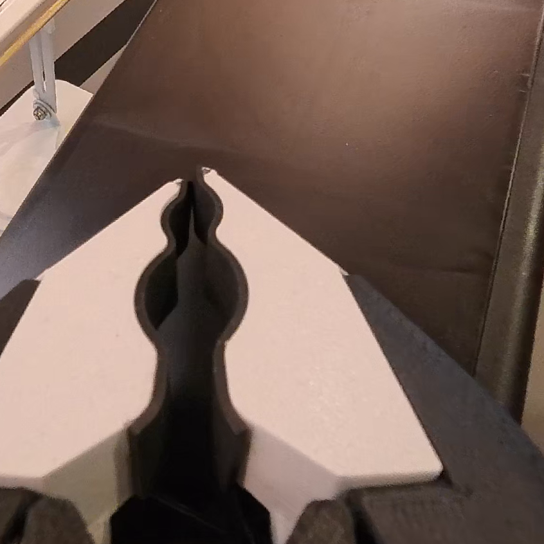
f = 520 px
- distance camera to point column 220, row 285 (inches): 4.1
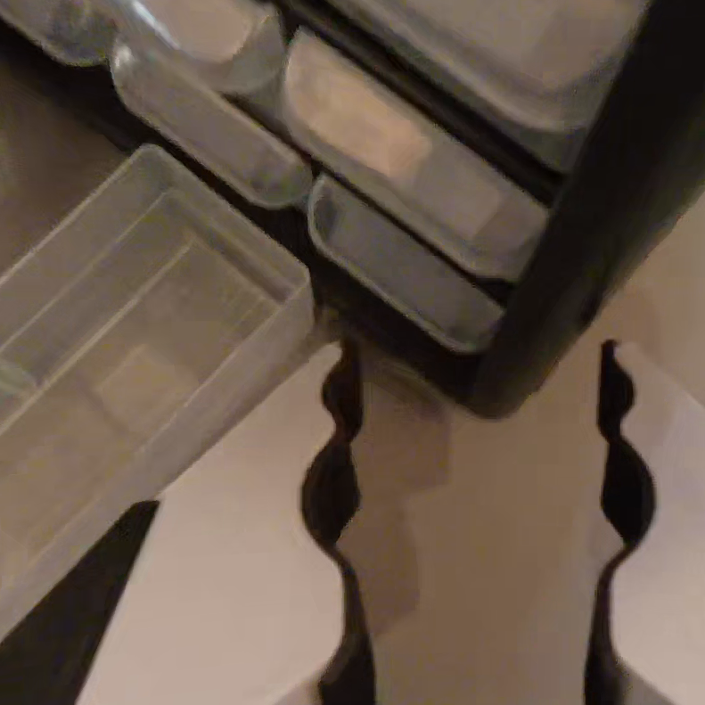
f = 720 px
- distance camera to point column 118, row 613 (inches): 3.1
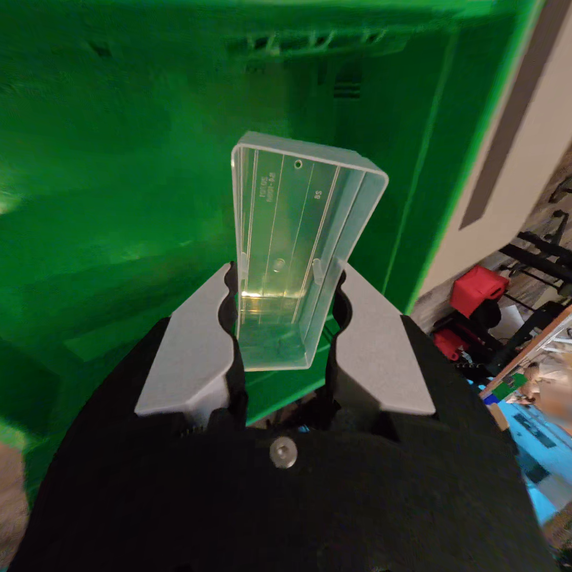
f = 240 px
- distance camera to point column 527, row 258 (inches): 68.2
